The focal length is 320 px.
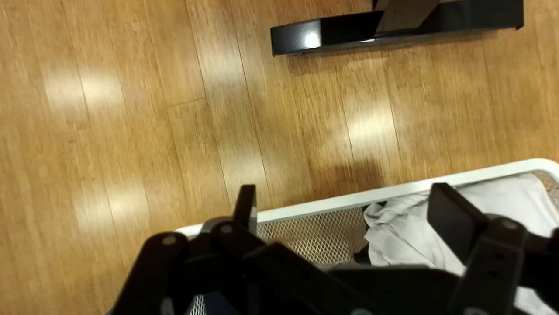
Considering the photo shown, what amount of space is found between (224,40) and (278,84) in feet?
0.724

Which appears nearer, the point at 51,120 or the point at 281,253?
the point at 281,253

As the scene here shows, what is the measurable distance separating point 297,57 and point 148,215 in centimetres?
71.4

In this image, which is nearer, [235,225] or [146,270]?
[146,270]

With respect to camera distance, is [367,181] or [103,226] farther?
[103,226]

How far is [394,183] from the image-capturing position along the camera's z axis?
95.4cm

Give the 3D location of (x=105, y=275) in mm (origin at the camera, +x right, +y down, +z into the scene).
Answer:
(-615, 405, 1121)

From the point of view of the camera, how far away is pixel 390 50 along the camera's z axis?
3.045ft

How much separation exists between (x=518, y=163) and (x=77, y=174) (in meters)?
1.229

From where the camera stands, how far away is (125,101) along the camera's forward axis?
3.496 ft

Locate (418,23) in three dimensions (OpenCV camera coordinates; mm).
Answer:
(313, -311, 731)

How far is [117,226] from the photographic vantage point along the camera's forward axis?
1.103 meters

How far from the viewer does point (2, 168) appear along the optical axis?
1146mm

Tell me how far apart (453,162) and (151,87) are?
3.162 feet

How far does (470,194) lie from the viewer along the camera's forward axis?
34.0 cm

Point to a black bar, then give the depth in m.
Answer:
(349, 32), 0.856 m

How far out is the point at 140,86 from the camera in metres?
1.055

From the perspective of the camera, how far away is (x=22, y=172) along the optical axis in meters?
1.138
